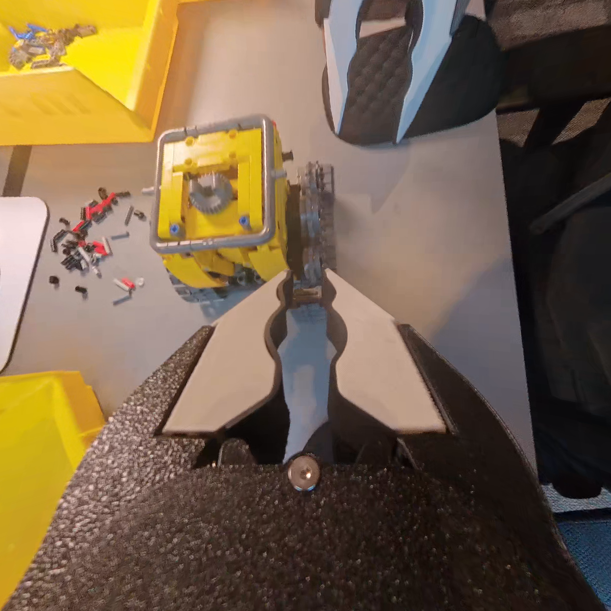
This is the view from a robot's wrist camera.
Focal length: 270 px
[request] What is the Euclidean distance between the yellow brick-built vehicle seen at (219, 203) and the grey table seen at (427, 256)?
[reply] around 197 mm
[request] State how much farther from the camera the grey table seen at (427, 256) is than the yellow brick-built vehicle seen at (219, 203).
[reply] around 84 mm
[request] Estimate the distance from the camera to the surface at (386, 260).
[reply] around 271 mm
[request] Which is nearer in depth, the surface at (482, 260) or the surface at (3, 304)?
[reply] the surface at (482, 260)
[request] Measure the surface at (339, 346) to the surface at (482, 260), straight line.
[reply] around 225 mm
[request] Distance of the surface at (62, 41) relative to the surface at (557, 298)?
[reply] around 690 mm
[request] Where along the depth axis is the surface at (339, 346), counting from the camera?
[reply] around 105 mm
